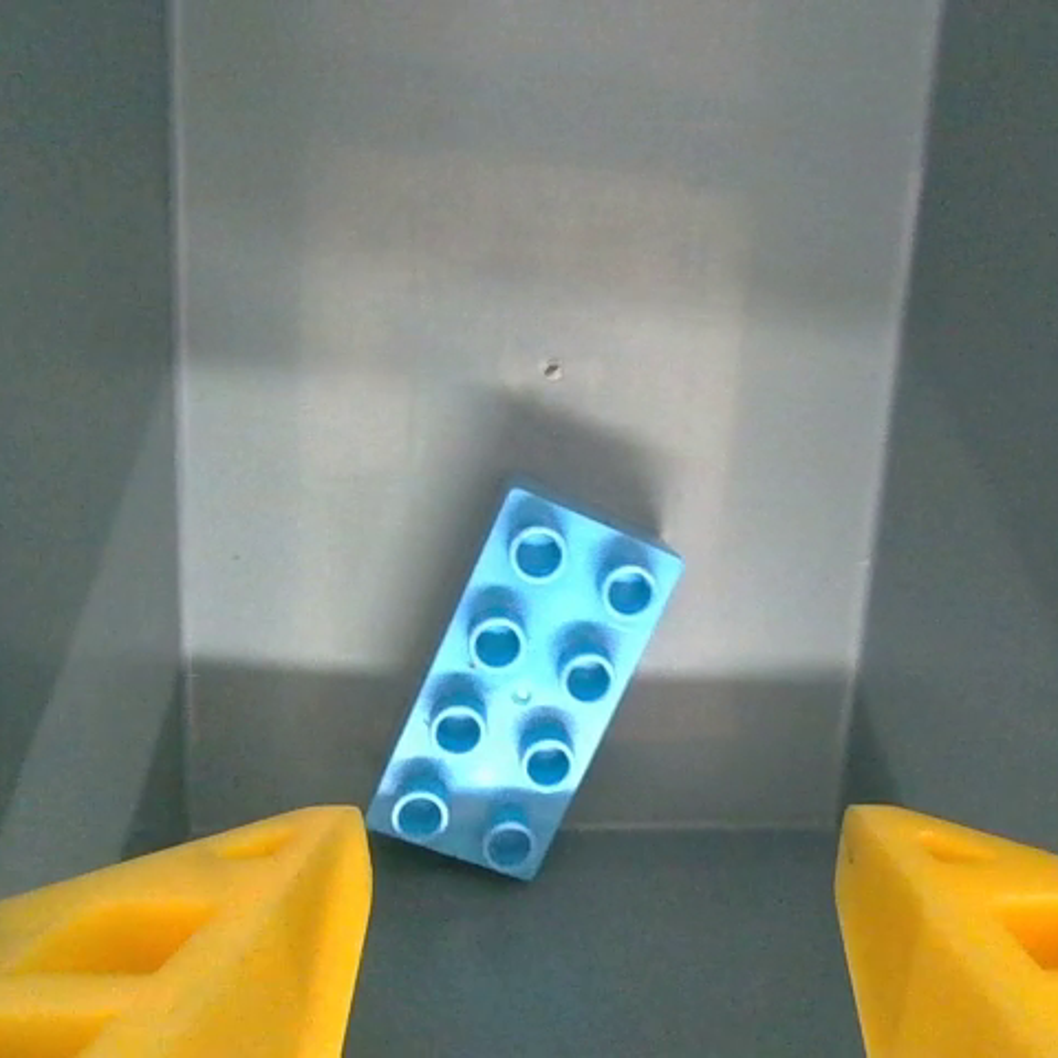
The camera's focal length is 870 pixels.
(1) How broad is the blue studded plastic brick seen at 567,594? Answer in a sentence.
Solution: A grasp on the blue studded plastic brick seen at 567,594 requires a jaw opening of about 31 mm.
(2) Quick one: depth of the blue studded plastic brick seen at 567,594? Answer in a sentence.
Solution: As far as I can tell, the blue studded plastic brick seen at 567,594 is 143 mm from the camera.
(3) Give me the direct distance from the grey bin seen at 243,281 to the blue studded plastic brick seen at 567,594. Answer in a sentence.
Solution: The distance from the grey bin seen at 243,281 to the blue studded plastic brick seen at 567,594 is 76 mm.
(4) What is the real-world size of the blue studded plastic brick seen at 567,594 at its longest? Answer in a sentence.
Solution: The longest side of the blue studded plastic brick seen at 567,594 is approximately 64 mm.
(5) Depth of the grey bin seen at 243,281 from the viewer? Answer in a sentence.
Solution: The camera is separated from the grey bin seen at 243,281 by 145 mm.
